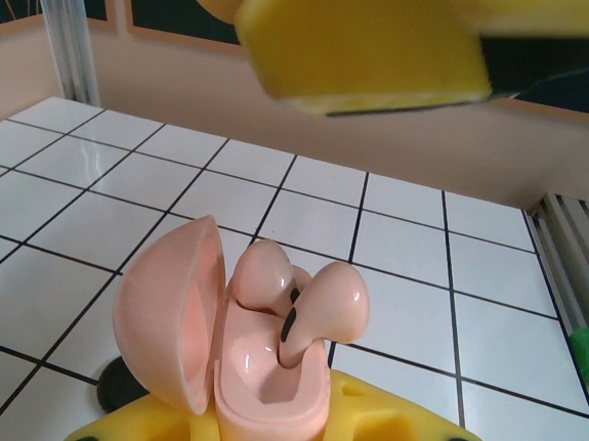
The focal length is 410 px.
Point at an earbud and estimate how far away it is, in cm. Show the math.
Location: (330, 309)
Edge pixels: (282, 328), (367, 291)
Apparent size = sqrt((367 - 282)^2 + (328 - 291)^2) = 93 px
Actual size ≈ 1.7 cm
Distance from the camera = focal length * actual size / apparent size = 410 * 1.7 / 93 = 7.5 cm
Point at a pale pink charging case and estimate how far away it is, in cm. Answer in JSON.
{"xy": [190, 343], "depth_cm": 6.5}
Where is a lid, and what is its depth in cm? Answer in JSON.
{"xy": [171, 294], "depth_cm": 6.4}
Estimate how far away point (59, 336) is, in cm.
31.0
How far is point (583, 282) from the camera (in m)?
0.427
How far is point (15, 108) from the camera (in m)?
0.577
